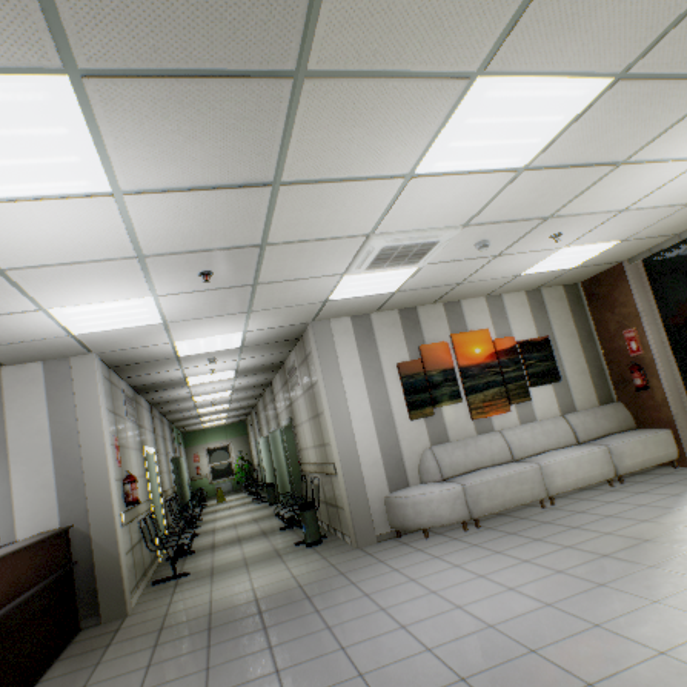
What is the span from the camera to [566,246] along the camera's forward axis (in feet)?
20.8

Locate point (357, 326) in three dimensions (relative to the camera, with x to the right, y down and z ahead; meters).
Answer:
(0.22, -0.26, 7.57)

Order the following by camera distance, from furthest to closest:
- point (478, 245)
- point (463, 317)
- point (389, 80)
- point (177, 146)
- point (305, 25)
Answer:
point (463, 317), point (478, 245), point (177, 146), point (389, 80), point (305, 25)

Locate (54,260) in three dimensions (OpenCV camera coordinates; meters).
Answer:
(-2.19, -0.63, 3.78)

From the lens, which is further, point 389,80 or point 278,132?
point 278,132

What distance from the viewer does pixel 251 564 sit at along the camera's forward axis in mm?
7278

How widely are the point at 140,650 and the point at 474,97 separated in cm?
540

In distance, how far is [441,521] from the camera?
20.9ft

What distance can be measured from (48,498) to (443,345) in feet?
19.0

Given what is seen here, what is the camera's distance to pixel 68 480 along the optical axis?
20.2 ft

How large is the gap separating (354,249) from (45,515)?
4.93m

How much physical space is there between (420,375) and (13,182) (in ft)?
19.1

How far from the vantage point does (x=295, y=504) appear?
30.9 feet

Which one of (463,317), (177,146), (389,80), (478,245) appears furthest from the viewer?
(463,317)

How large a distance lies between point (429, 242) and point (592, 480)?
4.49m

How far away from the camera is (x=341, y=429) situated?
7.12m

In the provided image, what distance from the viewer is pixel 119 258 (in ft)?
13.2

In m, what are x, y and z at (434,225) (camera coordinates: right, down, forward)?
(0.87, -1.12, 4.68)

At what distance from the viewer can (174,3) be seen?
192cm

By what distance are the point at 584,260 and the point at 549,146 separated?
4.16m

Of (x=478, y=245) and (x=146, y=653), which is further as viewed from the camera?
(x=478, y=245)

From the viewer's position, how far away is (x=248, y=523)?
469 inches

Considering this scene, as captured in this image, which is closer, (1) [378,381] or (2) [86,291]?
(2) [86,291]
